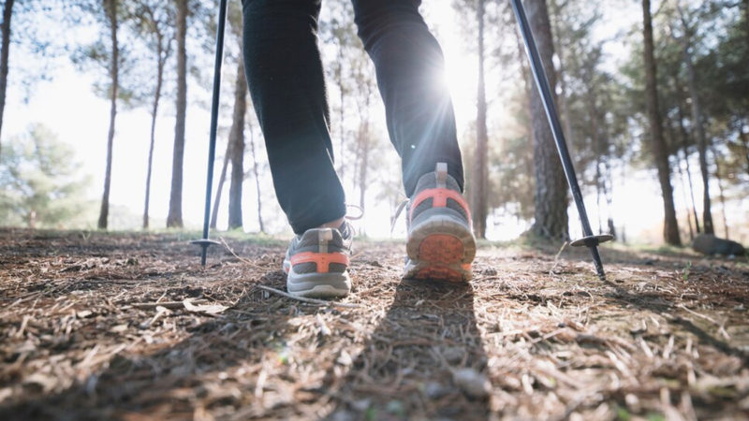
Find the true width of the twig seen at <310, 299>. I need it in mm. 6
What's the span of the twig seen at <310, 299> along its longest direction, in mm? 135
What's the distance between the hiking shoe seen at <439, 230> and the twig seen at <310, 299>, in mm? 184
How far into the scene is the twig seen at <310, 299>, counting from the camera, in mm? 498
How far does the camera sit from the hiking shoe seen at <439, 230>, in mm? 484
